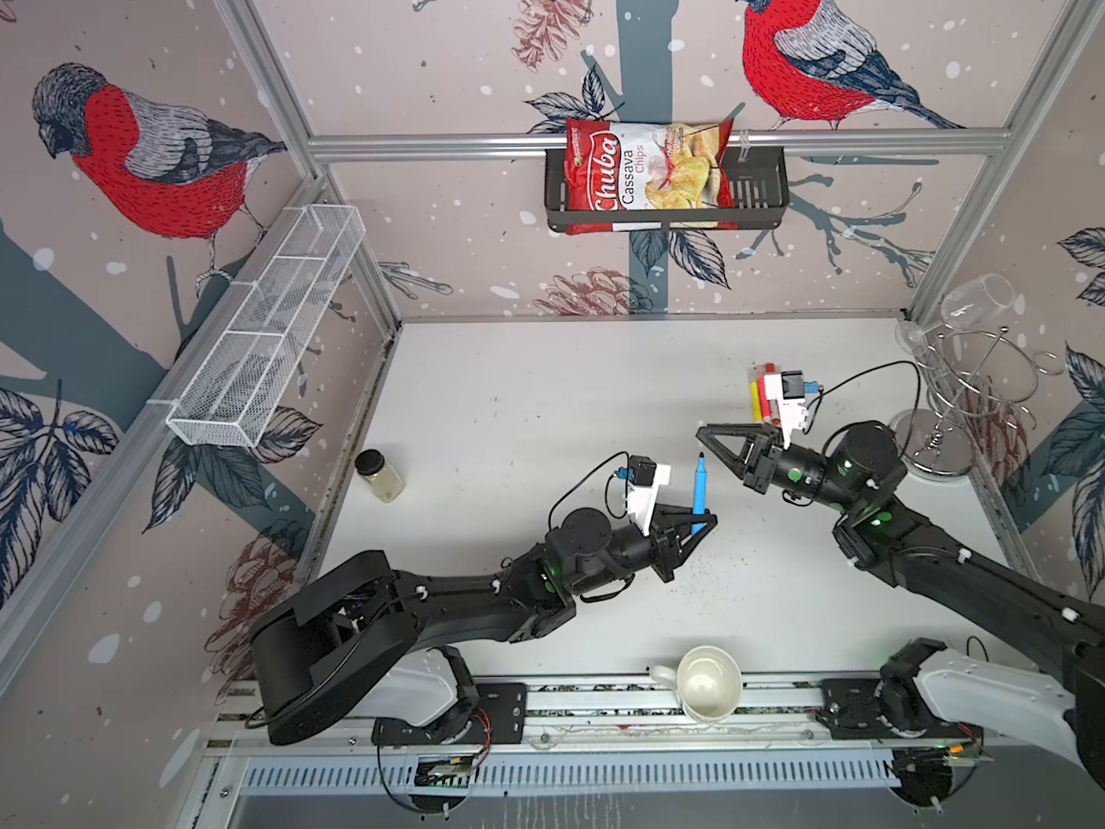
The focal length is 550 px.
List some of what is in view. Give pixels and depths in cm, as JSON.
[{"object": "chrome glass holder stand", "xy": [981, 380], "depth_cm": 103.2}, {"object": "clear wine glass", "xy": [986, 295], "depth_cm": 81.7}, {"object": "white ceramic cup", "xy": [707, 679], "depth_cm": 76.8}, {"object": "red cassava chips bag", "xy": [622, 176], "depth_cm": 89.9}, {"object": "small glass spice jar", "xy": [385, 481], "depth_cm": 91.8}, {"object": "aluminium base rail", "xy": [592, 736], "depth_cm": 73.6}]
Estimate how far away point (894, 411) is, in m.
1.071
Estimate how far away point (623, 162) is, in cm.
88.7
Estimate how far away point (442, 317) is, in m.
1.269
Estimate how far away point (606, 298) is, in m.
1.248
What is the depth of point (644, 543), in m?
0.680
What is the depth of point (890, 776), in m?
0.703
